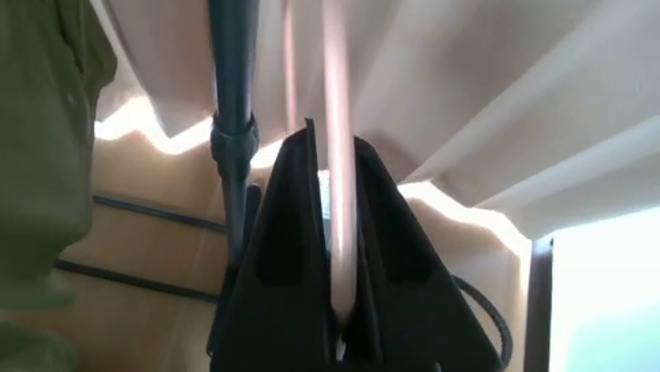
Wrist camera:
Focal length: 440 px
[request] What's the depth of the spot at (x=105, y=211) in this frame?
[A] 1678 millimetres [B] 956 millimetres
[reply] [B]
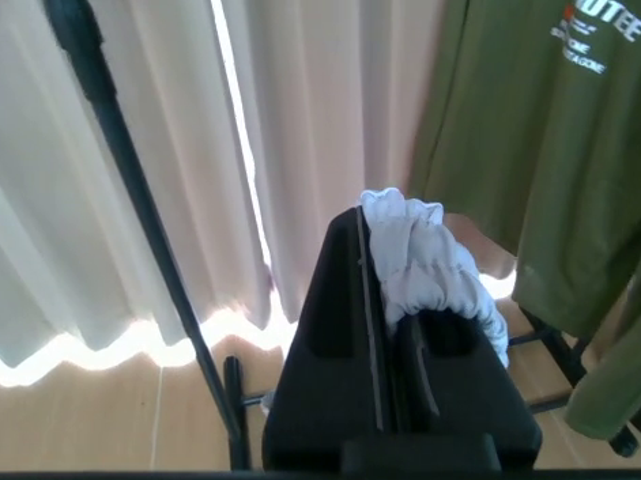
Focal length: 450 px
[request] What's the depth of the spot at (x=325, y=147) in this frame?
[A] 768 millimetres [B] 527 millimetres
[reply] [A]
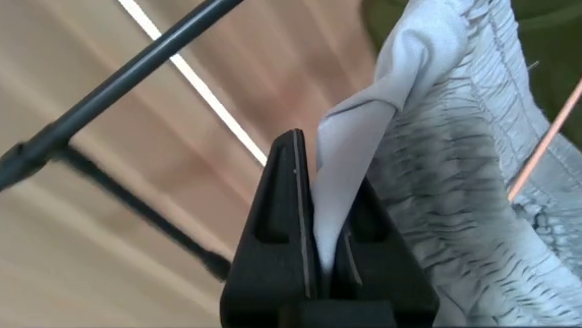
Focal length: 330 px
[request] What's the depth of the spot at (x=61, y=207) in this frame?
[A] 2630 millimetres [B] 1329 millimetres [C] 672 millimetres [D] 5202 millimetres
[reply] [C]
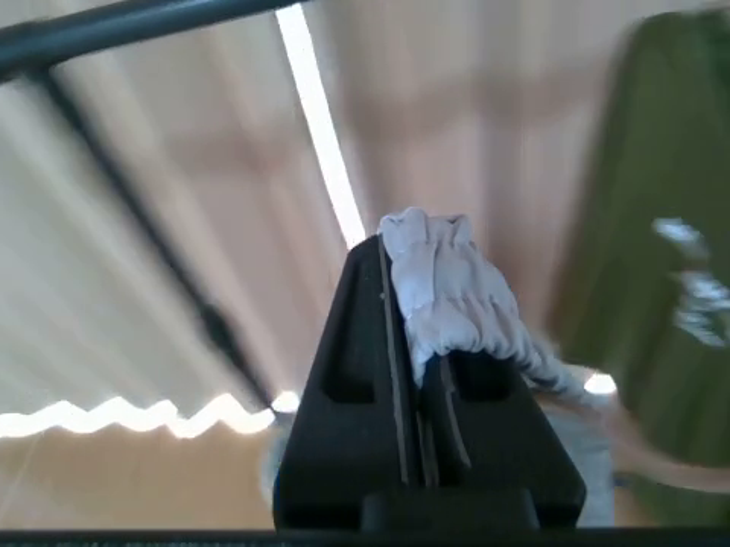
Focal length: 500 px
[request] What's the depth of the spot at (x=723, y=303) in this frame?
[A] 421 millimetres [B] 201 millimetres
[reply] [A]
